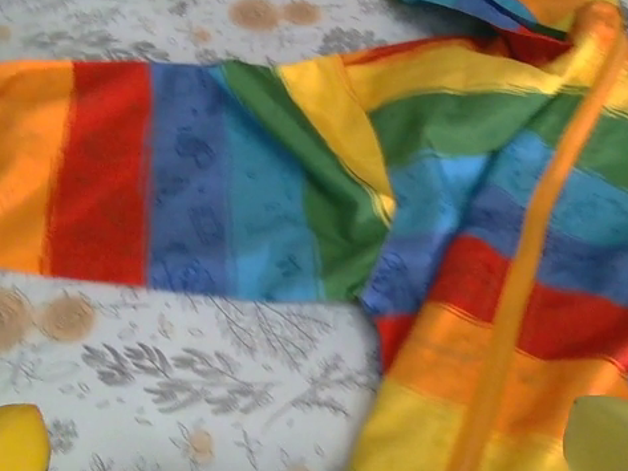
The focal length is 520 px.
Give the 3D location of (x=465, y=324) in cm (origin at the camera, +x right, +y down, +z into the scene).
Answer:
(9.2, 5.4, 31.8)

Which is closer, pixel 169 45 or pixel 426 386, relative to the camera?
pixel 426 386

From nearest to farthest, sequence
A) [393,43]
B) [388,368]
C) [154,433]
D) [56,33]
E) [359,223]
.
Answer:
[154,433]
[388,368]
[359,223]
[56,33]
[393,43]

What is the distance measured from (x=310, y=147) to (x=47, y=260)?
17.8 centimetres

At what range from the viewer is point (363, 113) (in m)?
0.386

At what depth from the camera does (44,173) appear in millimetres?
321

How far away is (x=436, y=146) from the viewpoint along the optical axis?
359mm

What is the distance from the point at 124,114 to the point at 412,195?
206 millimetres

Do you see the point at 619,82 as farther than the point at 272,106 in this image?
Yes

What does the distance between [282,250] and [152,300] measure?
86 mm

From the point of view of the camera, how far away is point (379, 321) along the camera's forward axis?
0.317m

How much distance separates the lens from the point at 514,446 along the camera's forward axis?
285mm

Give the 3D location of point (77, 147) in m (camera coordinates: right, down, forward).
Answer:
(-0.156, -0.058, 0.335)

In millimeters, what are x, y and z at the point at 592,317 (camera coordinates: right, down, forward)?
(177, 53, 333)

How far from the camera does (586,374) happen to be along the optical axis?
306 millimetres

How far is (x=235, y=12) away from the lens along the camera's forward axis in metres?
0.427

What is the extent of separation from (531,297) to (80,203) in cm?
29.5

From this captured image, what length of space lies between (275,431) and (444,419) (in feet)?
0.311

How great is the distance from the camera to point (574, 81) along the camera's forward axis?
1.285 ft

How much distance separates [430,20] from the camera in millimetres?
470

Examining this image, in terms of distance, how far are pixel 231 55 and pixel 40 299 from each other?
0.231 m

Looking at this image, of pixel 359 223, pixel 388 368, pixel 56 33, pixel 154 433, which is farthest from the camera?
pixel 56 33

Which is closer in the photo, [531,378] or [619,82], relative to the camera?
[531,378]
